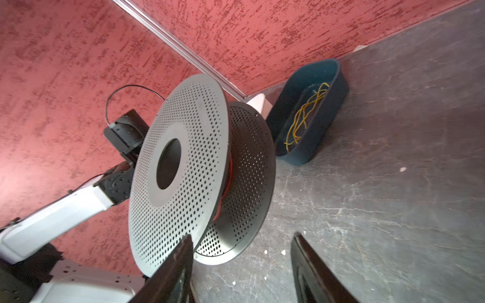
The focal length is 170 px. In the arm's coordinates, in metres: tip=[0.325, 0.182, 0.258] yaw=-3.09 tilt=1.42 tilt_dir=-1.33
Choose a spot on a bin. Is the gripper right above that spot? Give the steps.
Bin: pixel (338, 78)
Spot straight below the gripper: (399, 302)
Error right in the picture ≈ 0.112 m, ignoring height (the point only appears left of the landing spot because of the viewpoint)
Error up in the picture ≈ 0.307 m
Picture right, in the arm's axes = (cos(yaw), sin(yaw)) = (cos(-3.09), sin(-3.09)) = (-0.999, -0.052)
Picture up, in the arm's axes = (-sin(yaw), cos(yaw)) = (0.052, -0.999)
Move = error right × picture right + error up × picture up = 0.112 × (-0.999, -0.052) + 0.307 × (0.052, -0.999) = (-0.096, -0.313) m
New position = tip + move = (0.325, 0.182) + (-0.096, -0.313) = (0.229, -0.131) m
Distance to move = √((-0.096)² + (-0.313)²) = 0.327 m
Lined up (within 0.02 m)? 0.327 ≥ 0.02, so no
